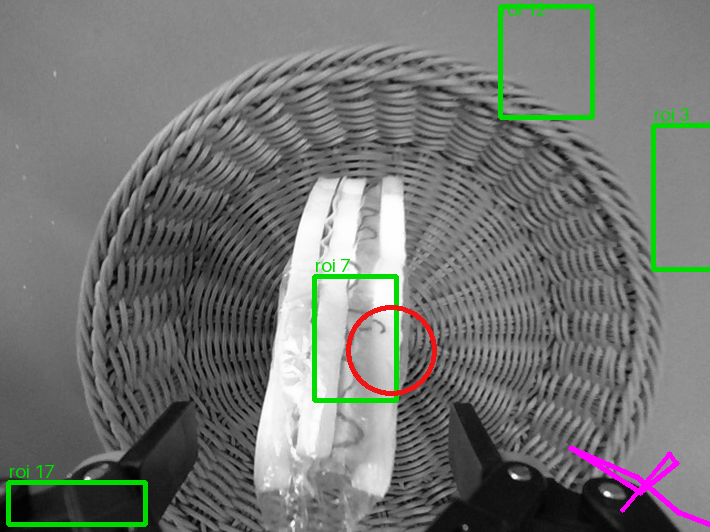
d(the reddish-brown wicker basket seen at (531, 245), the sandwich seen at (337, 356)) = 14.8 centimetres
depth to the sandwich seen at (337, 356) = 16.5 centimetres
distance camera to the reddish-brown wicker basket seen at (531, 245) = 25.1 centimetres
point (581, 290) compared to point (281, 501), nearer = point (281, 501)
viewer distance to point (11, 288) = 25.8 centimetres
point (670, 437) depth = 28.5 centimetres
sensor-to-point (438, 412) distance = 26.4 centimetres
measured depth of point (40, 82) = 24.1 centimetres
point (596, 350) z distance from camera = 23.5 centimetres
